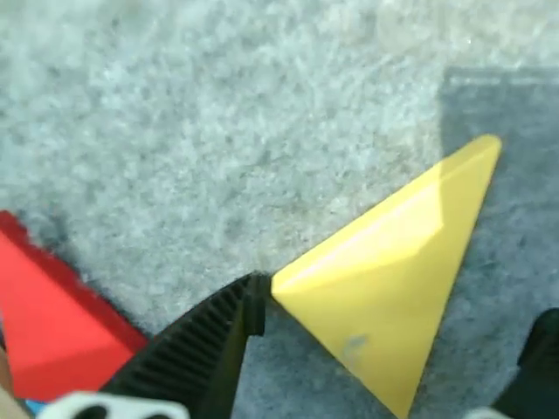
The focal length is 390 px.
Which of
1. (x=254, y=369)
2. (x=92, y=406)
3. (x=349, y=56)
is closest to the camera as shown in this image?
(x=92, y=406)

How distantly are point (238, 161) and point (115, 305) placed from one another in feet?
0.207

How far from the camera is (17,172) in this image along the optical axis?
4.16 inches

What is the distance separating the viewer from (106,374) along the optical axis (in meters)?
0.123

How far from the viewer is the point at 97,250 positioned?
115 mm

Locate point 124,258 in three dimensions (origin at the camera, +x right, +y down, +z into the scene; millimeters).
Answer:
(-49, 14, 116)

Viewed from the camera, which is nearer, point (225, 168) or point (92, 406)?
point (92, 406)

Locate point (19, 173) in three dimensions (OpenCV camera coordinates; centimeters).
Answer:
(-7.2, -1.0, 10.6)

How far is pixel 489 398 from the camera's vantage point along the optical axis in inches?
5.33

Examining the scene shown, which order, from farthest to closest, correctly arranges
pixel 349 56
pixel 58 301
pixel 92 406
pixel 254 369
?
pixel 254 369 → pixel 58 301 → pixel 349 56 → pixel 92 406

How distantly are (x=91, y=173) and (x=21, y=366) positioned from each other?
0.070m

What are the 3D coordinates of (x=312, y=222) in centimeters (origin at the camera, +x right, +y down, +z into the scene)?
(0.6, 0.3, 11.0)

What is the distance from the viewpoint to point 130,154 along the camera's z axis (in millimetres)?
103

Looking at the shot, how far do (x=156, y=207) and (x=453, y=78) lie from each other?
8.2 centimetres

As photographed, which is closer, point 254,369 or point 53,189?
point 53,189

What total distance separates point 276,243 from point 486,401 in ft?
0.309

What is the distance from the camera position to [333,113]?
0.318ft

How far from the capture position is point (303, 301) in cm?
11.0

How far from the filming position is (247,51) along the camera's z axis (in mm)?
92

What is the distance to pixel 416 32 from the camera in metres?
0.089

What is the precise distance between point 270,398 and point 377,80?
0.111 meters

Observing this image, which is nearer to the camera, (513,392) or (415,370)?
(513,392)

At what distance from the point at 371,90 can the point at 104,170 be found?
0.072m
